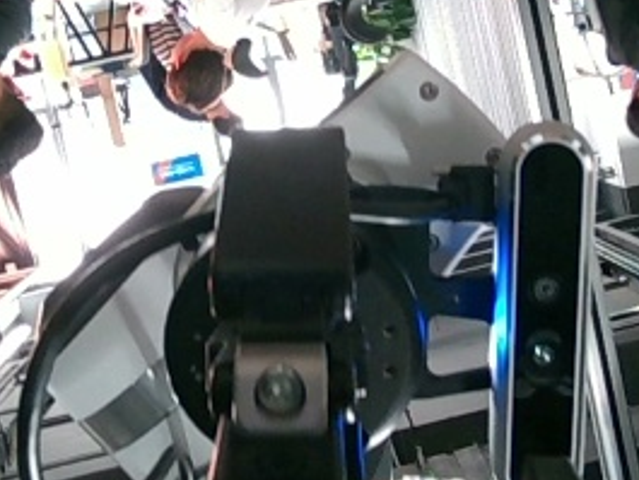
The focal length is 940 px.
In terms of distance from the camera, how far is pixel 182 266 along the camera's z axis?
0.323 meters

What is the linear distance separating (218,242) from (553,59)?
101.6 cm

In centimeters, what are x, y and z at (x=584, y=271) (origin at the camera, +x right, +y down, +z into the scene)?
(7.6, 0.9, 27.2)

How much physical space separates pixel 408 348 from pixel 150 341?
9.4 cm

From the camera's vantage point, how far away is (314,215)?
0.237 m

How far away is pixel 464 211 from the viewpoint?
0.279 metres

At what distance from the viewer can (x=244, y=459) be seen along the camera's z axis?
21.1 cm

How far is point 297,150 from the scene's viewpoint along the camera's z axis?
0.832 feet

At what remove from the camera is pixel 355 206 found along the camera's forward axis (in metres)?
0.277

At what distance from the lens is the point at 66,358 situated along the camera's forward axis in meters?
0.336

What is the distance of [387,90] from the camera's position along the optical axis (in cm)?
31.4

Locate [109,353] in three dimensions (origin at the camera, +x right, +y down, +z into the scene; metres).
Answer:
(-0.073, 0.039, 0.333)

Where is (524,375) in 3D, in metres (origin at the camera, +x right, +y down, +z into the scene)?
(0.058, 0.038, 0.272)

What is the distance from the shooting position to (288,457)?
8.31 inches
